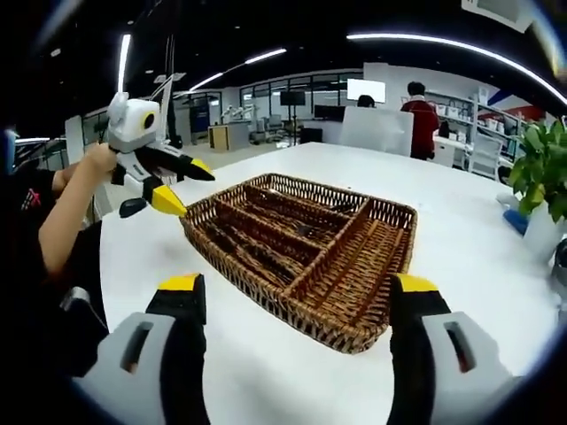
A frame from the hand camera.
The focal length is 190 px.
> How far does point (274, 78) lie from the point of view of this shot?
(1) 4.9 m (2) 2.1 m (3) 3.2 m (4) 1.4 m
1
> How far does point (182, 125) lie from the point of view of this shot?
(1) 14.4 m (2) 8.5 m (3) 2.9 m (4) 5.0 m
4
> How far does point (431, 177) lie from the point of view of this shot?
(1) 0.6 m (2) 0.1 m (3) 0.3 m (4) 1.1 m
1
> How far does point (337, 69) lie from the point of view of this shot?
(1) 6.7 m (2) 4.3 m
2
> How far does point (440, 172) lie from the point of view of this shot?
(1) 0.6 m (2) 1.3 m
1
